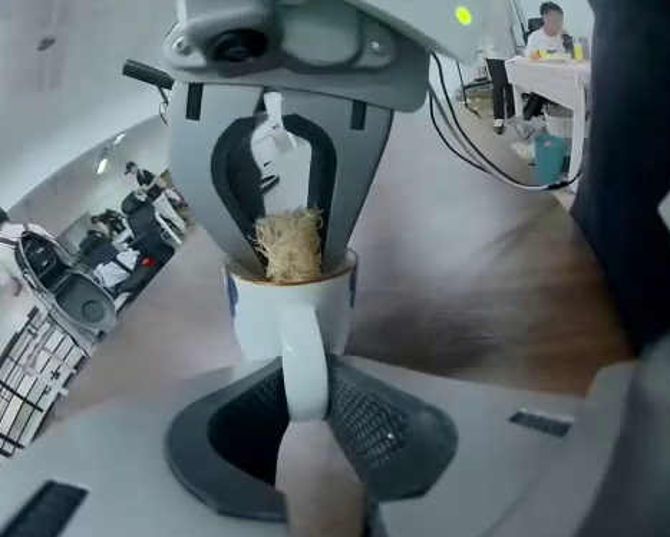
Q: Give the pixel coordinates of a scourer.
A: (290, 244)
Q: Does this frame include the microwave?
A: No.
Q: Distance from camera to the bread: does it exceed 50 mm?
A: This photo doesn't show any bread.
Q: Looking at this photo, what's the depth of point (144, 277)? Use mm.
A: 1515 mm.
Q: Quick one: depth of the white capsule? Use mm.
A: I don't see the white capsule anywhere in the frame.
